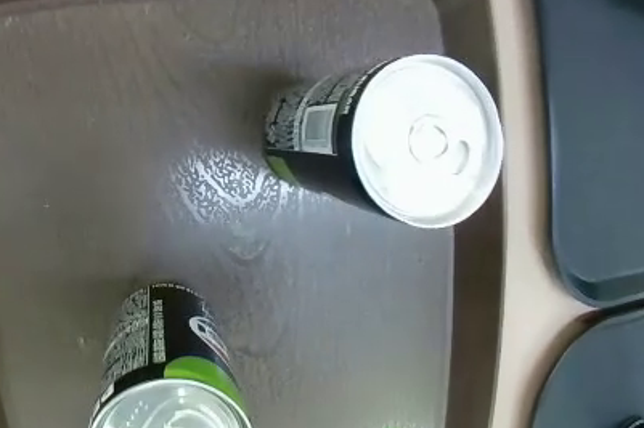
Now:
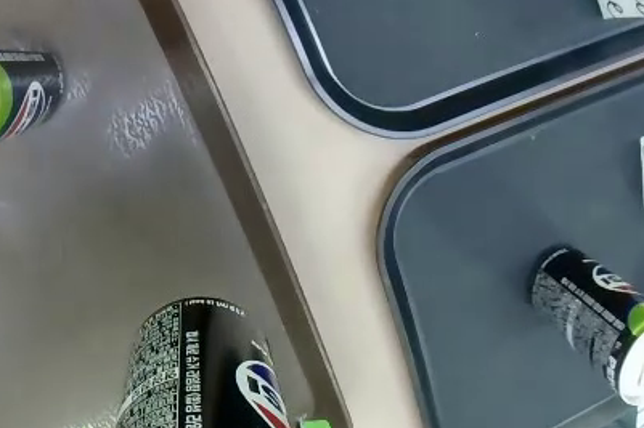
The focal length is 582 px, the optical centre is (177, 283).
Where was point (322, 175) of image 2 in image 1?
[518, 318]
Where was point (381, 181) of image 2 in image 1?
[553, 335]
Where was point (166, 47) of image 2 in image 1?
hidden
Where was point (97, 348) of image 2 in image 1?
out of view
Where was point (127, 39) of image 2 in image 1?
hidden
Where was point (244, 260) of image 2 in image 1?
[437, 381]
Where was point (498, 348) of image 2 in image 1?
out of view
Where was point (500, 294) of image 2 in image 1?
out of view
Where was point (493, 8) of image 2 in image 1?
out of view
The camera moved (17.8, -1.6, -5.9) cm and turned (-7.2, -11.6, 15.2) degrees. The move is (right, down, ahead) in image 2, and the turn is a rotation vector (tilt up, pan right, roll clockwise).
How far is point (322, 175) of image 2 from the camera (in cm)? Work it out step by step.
In image 1: (518, 318)
Lens distortion: too large to triangulate
Depth ≈ 32.3 cm
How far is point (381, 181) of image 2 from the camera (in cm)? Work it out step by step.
In image 1: (553, 335)
Lens distortion: too large to triangulate
Depth ≈ 32.3 cm
